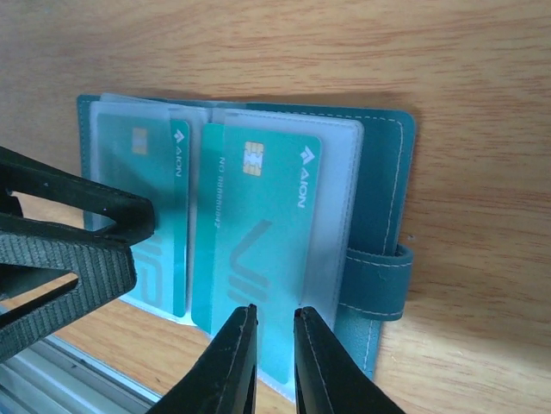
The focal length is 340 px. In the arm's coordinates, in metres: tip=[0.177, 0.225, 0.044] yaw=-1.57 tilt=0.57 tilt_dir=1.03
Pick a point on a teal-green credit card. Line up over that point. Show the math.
Teal-green credit card: at (256, 174)
Spot straight below the gripper: (300, 301)
Error right in the image ~ -0.018 m
Error up in the image ~ 0.040 m
Image right, in the arm's axes = (cos(yaw), sin(yaw)) = (cos(-1.57), sin(-1.57)) = (0.001, -1.000)
Image up, in the arm's axes = (-sin(yaw), cos(yaw)) = (1.000, 0.001)
Move = error right * image right + error up * image up = -0.018 * (0.001, -1.000) + 0.040 * (1.000, 0.001) = (0.040, 0.018) m
Goal = tip + move = (0.177, 0.225) + (0.040, 0.018) = (0.217, 0.243) m
Length of the move = sqrt(0.040**2 + 0.018**2) = 0.044 m
Lined up before the move (within 0.02 m)? 0.044 >= 0.02, so no
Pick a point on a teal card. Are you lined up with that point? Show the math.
Teal card: at (142, 150)
Spot straight below the gripper: (300, 301)
Error right in the image ~ -0.074 m
Error up in the image ~ 0.048 m
Image right, in the arm's axes = (cos(yaw), sin(yaw)) = (cos(-1.57), sin(-1.57)) = (0.001, -1.000)
Image up, in the arm's axes = (-sin(yaw), cos(yaw)) = (1.000, 0.001)
Move = error right * image right + error up * image up = -0.074 * (0.001, -1.000) + 0.048 * (1.000, 0.001) = (0.048, 0.074) m
Goal = tip + move = (0.177, 0.225) + (0.048, 0.074) = (0.225, 0.299) m
Length of the move = sqrt(0.048**2 + 0.074**2) = 0.088 m
Lined up (within 0.02 m)? 0.088 >= 0.02, so no
